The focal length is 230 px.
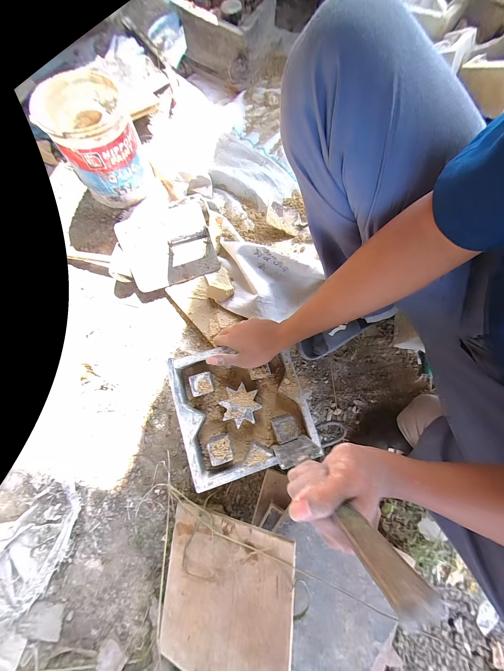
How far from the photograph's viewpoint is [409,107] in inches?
8.41

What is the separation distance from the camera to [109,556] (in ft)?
1.561

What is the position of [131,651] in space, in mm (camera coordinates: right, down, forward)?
(-229, 600, 435)

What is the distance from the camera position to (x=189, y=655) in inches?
15.84

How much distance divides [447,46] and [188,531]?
4.746 ft

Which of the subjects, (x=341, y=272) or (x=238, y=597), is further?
(x=238, y=597)

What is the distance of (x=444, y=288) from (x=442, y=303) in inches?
0.94

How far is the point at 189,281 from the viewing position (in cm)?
57.6

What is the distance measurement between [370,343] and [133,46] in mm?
1091

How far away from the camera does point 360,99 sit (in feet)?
0.665

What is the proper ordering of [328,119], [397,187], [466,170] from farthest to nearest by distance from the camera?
[397,187]
[328,119]
[466,170]

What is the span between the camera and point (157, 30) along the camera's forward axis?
68.6cm

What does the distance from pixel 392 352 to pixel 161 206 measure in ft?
2.300

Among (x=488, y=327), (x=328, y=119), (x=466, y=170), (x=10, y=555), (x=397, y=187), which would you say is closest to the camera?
(x=466, y=170)

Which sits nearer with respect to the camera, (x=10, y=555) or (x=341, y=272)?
(x=341, y=272)

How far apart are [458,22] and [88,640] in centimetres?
184.6

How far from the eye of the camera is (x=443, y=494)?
8.59 inches

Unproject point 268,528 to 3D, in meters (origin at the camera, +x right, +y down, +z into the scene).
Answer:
(0.032, 0.374, 0.444)

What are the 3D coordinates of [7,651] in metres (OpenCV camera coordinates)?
(-0.463, 0.600, 0.435)

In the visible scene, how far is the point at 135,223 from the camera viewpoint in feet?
1.785

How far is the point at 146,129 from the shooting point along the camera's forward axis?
69.6 centimetres

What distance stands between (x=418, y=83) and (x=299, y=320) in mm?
264
